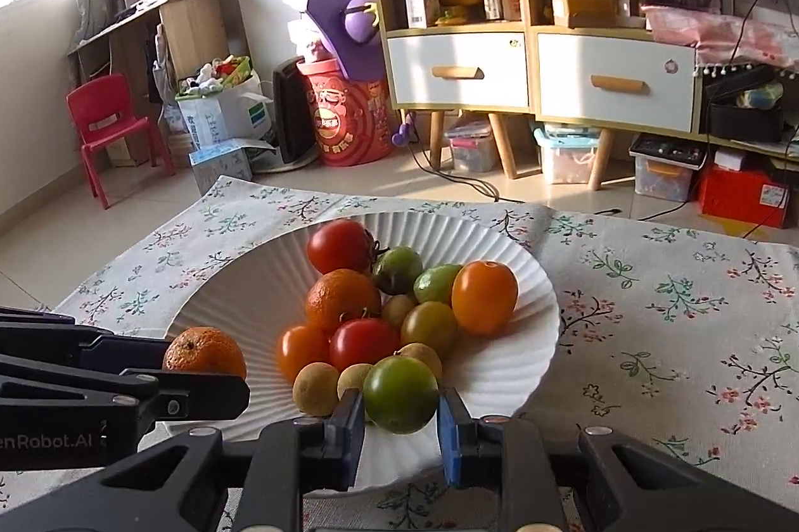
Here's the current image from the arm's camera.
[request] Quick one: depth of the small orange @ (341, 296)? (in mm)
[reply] Estimated at 193 mm.
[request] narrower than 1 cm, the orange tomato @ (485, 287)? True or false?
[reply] False
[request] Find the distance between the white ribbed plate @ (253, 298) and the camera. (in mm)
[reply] 219 mm or so.
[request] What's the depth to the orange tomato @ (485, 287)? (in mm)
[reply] Approximately 169 mm.
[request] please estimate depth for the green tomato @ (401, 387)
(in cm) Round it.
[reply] It's 12 cm away.
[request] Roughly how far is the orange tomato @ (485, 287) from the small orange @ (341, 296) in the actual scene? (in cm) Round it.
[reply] Somewhere around 6 cm.
